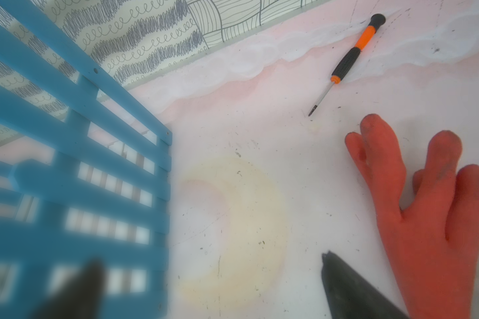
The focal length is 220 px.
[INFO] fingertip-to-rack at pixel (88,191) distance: 0.132 m
